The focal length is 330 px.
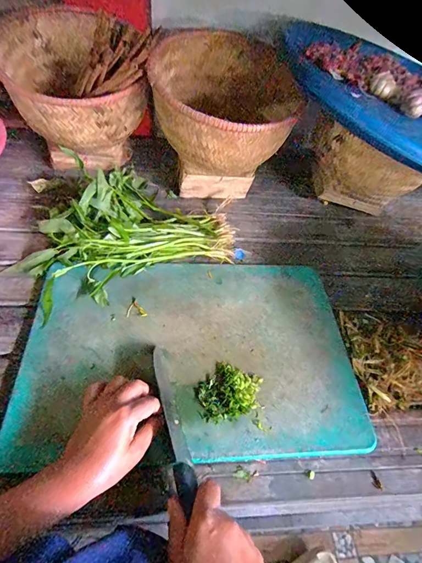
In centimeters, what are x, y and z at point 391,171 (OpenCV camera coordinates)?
(31.7, -19.3, 58.7)

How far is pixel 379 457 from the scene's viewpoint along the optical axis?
41.6cm

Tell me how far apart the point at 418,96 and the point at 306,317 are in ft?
1.44

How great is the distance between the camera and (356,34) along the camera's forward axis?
0.76 meters

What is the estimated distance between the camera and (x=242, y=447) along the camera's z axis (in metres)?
0.40

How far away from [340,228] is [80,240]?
1.649 ft

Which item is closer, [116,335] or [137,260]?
[116,335]

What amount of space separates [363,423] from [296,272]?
260 mm

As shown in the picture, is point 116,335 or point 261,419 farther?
point 116,335

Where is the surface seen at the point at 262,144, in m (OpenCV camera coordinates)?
(0.082, -0.219, 0.535)

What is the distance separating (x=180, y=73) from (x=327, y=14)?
395mm

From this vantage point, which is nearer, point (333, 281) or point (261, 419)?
point (261, 419)

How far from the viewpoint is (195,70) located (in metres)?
0.66

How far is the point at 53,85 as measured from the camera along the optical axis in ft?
2.40

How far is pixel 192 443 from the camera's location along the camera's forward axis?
393 millimetres

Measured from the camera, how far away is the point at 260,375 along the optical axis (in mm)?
452

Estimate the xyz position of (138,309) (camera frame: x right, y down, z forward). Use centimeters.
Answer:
(-10.8, 4.2, 49.4)

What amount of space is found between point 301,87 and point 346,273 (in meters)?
0.35

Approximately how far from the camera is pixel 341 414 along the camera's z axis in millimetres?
435

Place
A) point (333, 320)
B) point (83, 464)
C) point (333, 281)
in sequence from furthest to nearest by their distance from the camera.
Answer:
point (333, 281) > point (333, 320) > point (83, 464)

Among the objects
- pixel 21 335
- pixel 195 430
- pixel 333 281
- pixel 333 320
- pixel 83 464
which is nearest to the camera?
pixel 83 464

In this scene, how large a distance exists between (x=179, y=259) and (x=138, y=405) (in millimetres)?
268

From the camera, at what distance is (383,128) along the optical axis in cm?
56.7
